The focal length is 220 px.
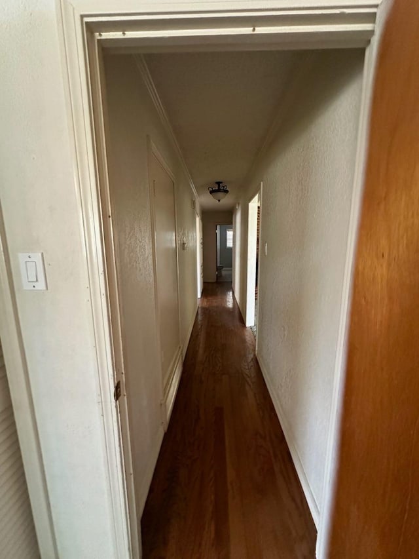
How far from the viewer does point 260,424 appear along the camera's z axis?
1746mm

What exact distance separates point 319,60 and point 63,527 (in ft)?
7.65

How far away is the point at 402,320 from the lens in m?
0.53

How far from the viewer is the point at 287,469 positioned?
55.1 inches

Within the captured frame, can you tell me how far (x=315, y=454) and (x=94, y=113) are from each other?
1.71 m

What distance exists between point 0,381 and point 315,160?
1647 mm

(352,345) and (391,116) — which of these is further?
(352,345)

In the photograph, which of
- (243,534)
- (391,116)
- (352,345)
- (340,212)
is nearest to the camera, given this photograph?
(391,116)

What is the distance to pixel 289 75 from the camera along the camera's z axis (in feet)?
4.33

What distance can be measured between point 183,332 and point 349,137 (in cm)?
241

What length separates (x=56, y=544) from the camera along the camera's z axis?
35.8 inches

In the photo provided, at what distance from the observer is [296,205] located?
1.43 m

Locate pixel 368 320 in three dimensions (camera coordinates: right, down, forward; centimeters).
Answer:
(47, 12, 66)

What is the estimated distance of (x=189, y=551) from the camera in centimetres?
104

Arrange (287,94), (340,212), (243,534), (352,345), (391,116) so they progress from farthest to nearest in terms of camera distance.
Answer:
(287,94)
(243,534)
(340,212)
(352,345)
(391,116)

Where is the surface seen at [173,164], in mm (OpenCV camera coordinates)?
(-357, -1125, 2203)

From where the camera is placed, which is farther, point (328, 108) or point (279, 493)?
point (279, 493)

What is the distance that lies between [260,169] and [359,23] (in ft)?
6.58

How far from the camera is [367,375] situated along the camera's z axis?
661 mm

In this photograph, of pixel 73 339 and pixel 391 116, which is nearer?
pixel 391 116

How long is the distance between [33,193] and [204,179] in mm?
3231

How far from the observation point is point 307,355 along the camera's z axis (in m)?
1.26

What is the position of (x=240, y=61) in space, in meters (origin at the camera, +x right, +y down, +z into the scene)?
(0.17, -1.16, 1.19)
